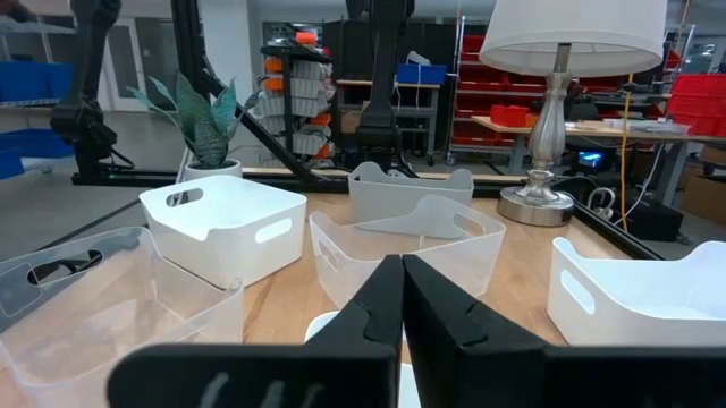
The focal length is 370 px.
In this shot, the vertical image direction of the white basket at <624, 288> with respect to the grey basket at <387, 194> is down.
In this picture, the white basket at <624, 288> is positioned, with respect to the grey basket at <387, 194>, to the right.
